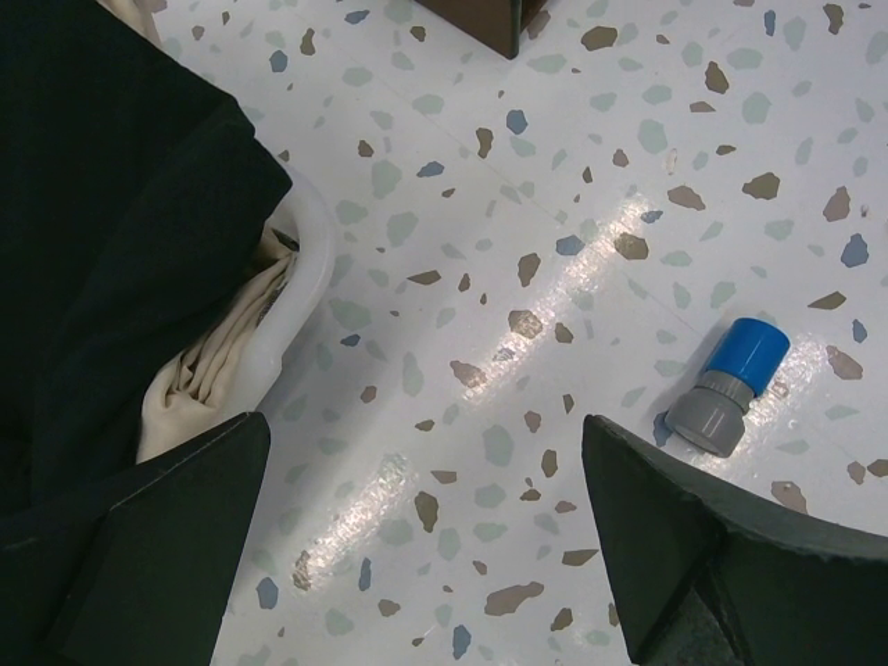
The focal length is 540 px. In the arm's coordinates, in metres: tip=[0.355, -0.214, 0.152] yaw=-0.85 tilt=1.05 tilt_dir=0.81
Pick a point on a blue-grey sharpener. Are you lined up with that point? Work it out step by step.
Blue-grey sharpener: pixel (729, 386)
Going straight down, the gripper lands at: (475, 437)
Error right in the picture: about 0.120 m
Error up in the picture: about 0.022 m
Picture right, in the arm's axes = (cos(yaw), sin(yaw)) = (cos(-0.85), sin(-0.85)) = (0.660, -0.751)
Picture up, in the arm's axes = (-sin(yaw), cos(yaw)) = (0.751, 0.660)
Move = error right * picture right + error up * picture up = 0.120 * (0.660, -0.751) + 0.022 * (0.751, 0.660) = (0.096, -0.076) m
Goal = tip + move = (0.355, -0.214) + (0.096, -0.076) = (0.451, -0.290) m
Distance to move = sqrt(0.096^2 + (-0.076)^2) = 0.122 m
Lined up (within 0.02 m)? 0.122 >= 0.02, so no
